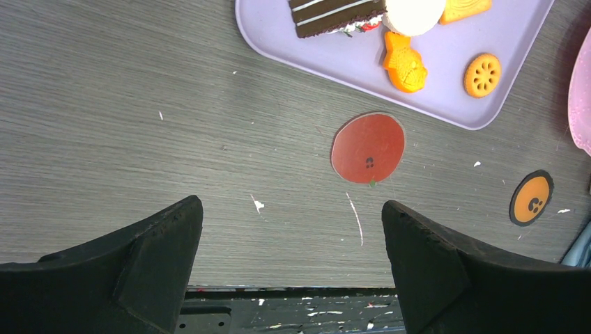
(1) To approach the orange fish-shaped cookie, should a gripper at the image's centre head left or right in the picture?
Solution: right
(2) Should a stitched panorama frame go on the right or left edge to reveal more space on the orange fish-shaped cookie's side of the gripper?
Solution: right
